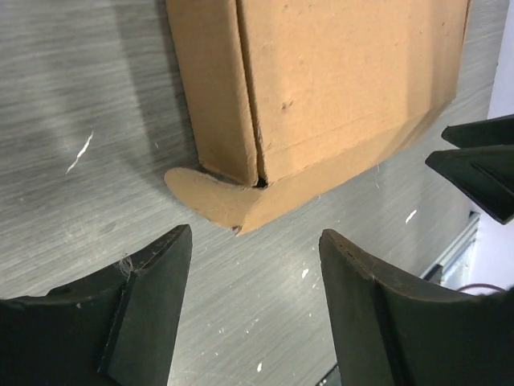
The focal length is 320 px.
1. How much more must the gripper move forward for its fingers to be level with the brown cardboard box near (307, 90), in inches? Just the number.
2.8
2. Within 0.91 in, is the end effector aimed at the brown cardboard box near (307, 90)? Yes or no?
no
